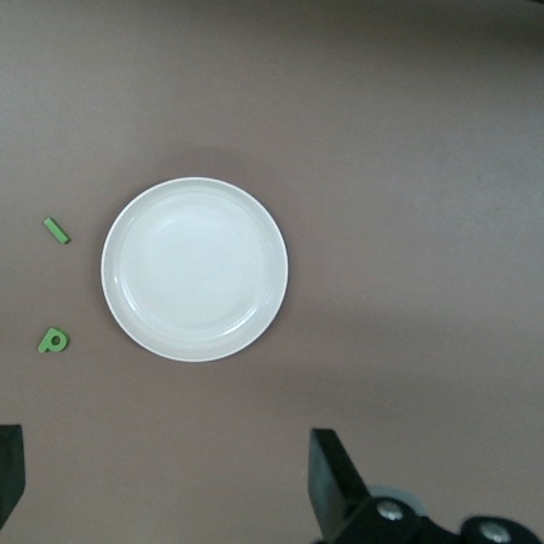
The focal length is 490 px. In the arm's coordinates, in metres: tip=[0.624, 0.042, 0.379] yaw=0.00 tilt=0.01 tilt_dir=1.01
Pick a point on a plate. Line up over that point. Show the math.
Plate: at (195, 265)
Spot straight below the gripper: (187, 280)
Offset right in the picture ≈ 0.009 m
Offset up in the picture ≈ 0.016 m
Picture right, in the arm's axes = (cos(yaw), sin(yaw)) = (cos(0.00), sin(0.00)) = (1.000, 0.000)
Picture up, in the arm's axes = (-sin(yaw), cos(yaw)) = (0.000, 1.000)
Move = offset right * picture right + offset up * picture up = 0.009 * (1.000, 0.000) + 0.016 * (0.000, 1.000) = (0.009, 0.016) m
New position = tip + move = (0.624, 0.042) + (0.009, 0.016) = (0.633, 0.058) m
Distance to move = sqrt(0.009^2 + 0.016^2) = 0.018 m
Lined up already (within 0.02 m)? 0.018 < 0.02, so yes
